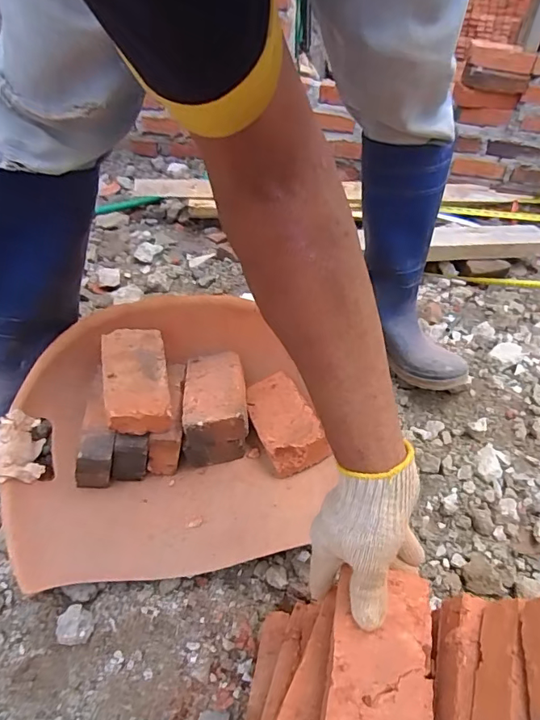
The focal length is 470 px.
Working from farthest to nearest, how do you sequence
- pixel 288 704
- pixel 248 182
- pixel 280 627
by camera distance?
1. pixel 280 627
2. pixel 288 704
3. pixel 248 182

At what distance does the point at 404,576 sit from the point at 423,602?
25 millimetres

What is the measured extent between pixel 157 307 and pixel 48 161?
0.834 feet

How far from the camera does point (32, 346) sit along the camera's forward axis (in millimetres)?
669

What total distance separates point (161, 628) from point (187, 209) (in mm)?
1013

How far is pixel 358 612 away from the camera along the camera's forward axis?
346 mm

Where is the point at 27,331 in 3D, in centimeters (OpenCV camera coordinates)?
(-31.2, -3.2, 65.6)

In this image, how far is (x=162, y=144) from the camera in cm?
149.3

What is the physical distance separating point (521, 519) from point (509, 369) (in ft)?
1.07

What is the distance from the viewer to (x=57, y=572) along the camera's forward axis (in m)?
0.54

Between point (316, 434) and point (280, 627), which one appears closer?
point (280, 627)

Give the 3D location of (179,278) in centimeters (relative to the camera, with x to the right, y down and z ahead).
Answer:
(-18.8, -16.8, 105.6)

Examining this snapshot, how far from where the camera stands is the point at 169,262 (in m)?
1.10

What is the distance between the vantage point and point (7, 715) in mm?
461

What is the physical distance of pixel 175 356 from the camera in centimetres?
72.3

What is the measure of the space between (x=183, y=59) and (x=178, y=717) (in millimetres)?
552

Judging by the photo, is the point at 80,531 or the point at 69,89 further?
the point at 80,531

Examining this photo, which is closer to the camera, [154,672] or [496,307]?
[154,672]

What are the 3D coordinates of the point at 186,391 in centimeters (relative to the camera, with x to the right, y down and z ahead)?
(-11.2, 4.9, 66.5)

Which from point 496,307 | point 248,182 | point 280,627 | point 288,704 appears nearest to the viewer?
point 248,182

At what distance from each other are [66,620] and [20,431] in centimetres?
24.3

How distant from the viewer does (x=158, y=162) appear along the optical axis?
4.909ft

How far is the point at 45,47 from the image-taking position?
1.520 ft
